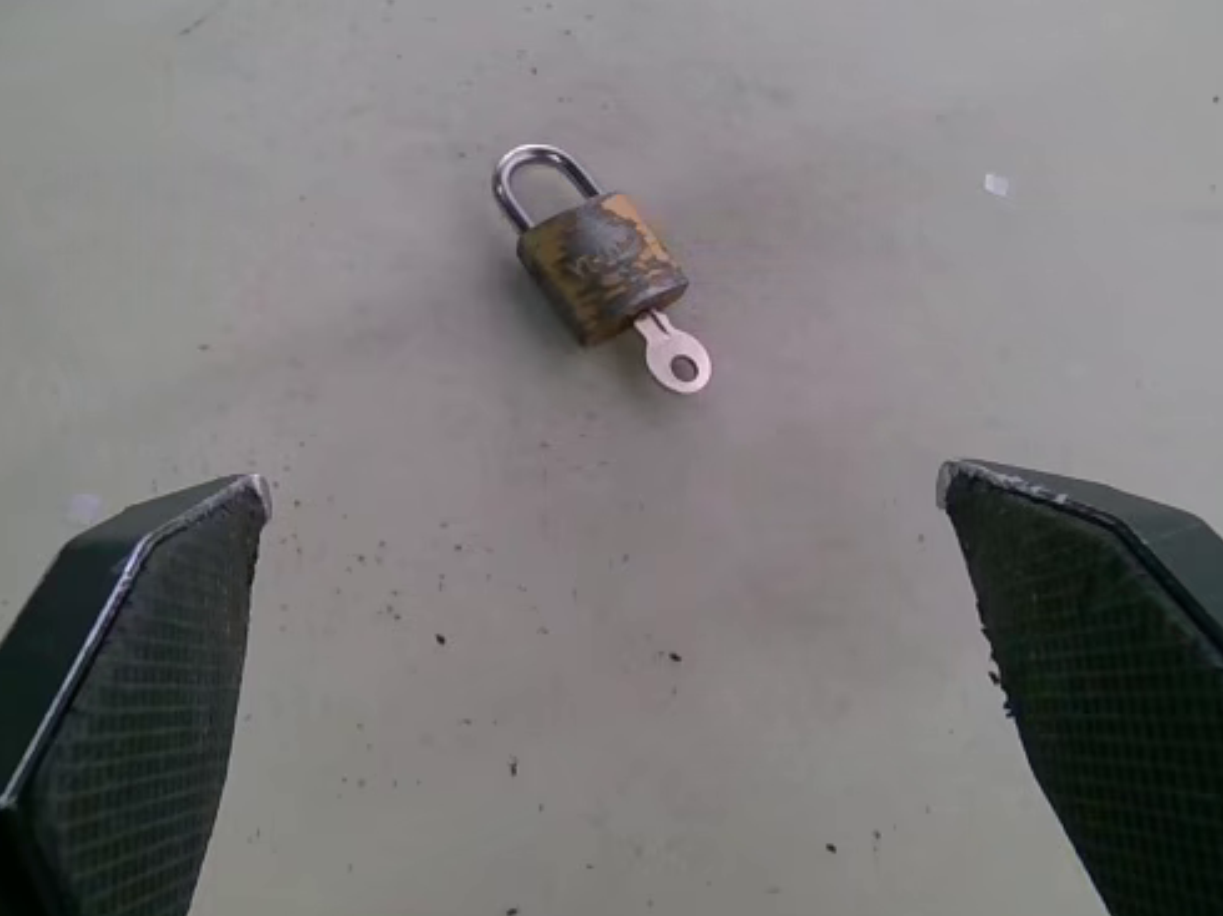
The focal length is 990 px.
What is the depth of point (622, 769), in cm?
15.6
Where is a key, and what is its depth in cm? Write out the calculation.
Pixel: (675, 358)
Edges: (637, 320), (703, 386)
Size in the image = √((703 − 637)² + (386 − 320)²) = 93 px
Actual size ≈ 1.7 cm
Distance = focal length × actual size ÷ size in the image = 990 × 1.7 ÷ 93 = 18.1 cm
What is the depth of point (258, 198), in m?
0.197
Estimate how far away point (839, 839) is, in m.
0.144
